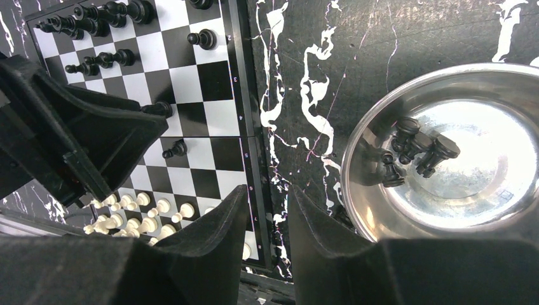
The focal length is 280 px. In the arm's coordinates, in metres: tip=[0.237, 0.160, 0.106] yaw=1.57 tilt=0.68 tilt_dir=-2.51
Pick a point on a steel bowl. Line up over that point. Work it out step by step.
Steel bowl: at (472, 104)
Where the gripper would land: (317, 146)
Error right in the picture ≈ 0.101 m
Error up in the picture ≈ 0.042 m
Picture right, in the arm's axes = (cos(yaw), sin(yaw)) = (cos(1.57), sin(1.57)) = (0.001, 1.000)
Picture up, in the arm's axes = (-sin(yaw), cos(yaw)) = (-1.000, 0.001)
Move = error right × picture right + error up × picture up = 0.101 × (0.001, 1.000) + 0.042 × (-1.000, 0.001) = (-0.042, 0.101) m
Target = tip + move = (0.237, 0.160) + (-0.042, 0.101) = (0.195, 0.261) m
Distance to move = √((-0.042)² + 0.101²) = 0.109 m
Lined up before moving (within 0.02 m)? 0.109 ≥ 0.02, so no
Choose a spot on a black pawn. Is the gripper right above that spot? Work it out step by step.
Black pawn: at (204, 39)
Where the gripper would land: (317, 146)
Error right in the picture ≈ -0.089 m
Error up in the picture ≈ 0.084 m
Picture right, in the arm's axes = (cos(yaw), sin(yaw)) = (cos(1.57), sin(1.57)) = (0.001, 1.000)
Picture up, in the arm's axes = (-sin(yaw), cos(yaw)) = (-1.000, 0.001)
Move = error right × picture right + error up × picture up = -0.089 × (0.001, 1.000) + 0.084 × (-1.000, 0.001) = (-0.084, -0.089) m
Target = tip + move = (0.237, 0.160) + (-0.084, -0.089) = (0.153, 0.071) m
Distance to move = √((-0.084)² + (-0.089)²) = 0.122 m
Lined up (within 0.02 m)? 0.122 ≥ 0.02, so no
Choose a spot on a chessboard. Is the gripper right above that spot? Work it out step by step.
Chessboard: at (193, 77)
Where the gripper would land: (317, 146)
Error right in the picture ≈ -0.108 m
Error up in the picture ≈ 0.054 m
Picture right, in the arm's axes = (cos(yaw), sin(yaw)) = (cos(1.57), sin(1.57)) = (0.001, 1.000)
Picture up, in the arm's axes = (-sin(yaw), cos(yaw)) = (-1.000, 0.001)
Move = error right × picture right + error up × picture up = -0.108 × (0.001, 1.000) + 0.054 × (-1.000, 0.001) = (-0.054, -0.108) m
Target = tip + move = (0.237, 0.160) + (-0.054, -0.108) = (0.183, 0.052) m
Distance to move = √((-0.054)² + (-0.108)²) = 0.121 m
Lined up (within 0.02 m)? 0.121 ≥ 0.02, so no
